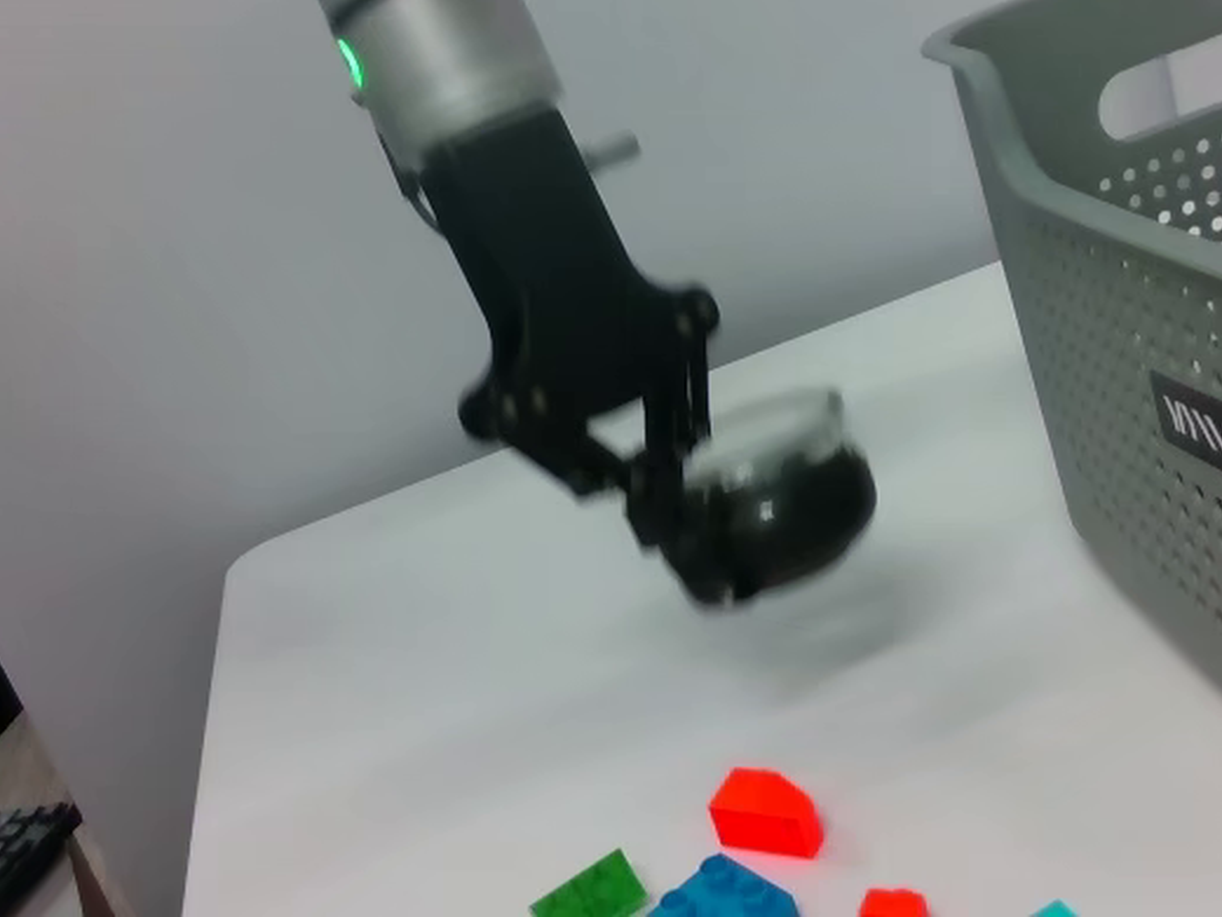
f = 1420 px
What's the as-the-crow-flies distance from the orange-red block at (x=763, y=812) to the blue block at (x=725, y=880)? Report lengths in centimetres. 2.5 centimetres
